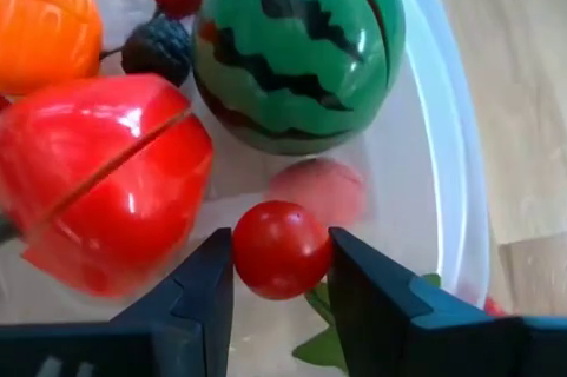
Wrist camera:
(1) Do you know how wide the small round red tomato at <281, 238> is? Answer in a sentence.
Solution: To grasp the small round red tomato at <281, 238>, the gripper must open about 2.4 centimetres.
(2) Estimate the true distance between the small round red tomato at <281, 238> and the green melon ball at <300, 26>. Answer in a sentence.
Solution: The vector from the small round red tomato at <281, 238> to the green melon ball at <300, 26> has a length of 4.8 centimetres.
